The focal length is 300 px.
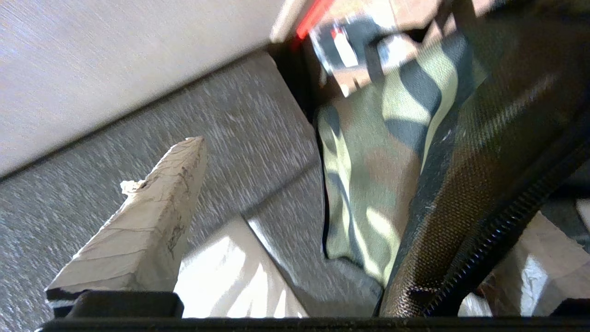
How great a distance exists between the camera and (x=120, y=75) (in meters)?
0.397

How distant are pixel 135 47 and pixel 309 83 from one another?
15.02 inches

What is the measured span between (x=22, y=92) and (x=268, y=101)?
35.8 centimetres

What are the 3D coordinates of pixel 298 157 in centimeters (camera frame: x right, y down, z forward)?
(0.8, -2.0, 59.7)

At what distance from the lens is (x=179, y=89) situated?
541 mm

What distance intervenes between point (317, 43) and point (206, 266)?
0.490 meters

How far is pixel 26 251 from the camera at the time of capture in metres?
0.474

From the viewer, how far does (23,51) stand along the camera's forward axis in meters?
0.265

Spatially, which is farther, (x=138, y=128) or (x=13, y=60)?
(x=138, y=128)

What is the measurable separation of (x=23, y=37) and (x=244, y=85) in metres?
0.348

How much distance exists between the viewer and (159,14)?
325 mm

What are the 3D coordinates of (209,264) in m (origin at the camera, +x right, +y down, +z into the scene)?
(-0.169, 0.193, 0.584)

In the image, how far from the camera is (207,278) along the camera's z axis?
1.909 feet

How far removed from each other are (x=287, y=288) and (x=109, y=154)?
16.83 inches

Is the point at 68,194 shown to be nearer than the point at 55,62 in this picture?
No

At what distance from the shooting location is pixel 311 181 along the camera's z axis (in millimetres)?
637

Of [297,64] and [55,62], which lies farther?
[297,64]

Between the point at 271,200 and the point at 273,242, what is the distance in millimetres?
88

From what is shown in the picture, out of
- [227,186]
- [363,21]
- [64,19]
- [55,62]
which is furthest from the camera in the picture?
[227,186]

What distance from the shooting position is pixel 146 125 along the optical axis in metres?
0.521

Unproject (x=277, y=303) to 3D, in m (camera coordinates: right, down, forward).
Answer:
(-0.037, 0.284, 0.615)

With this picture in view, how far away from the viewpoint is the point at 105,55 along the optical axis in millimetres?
338

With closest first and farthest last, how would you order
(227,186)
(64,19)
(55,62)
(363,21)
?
(64,19) → (55,62) → (363,21) → (227,186)
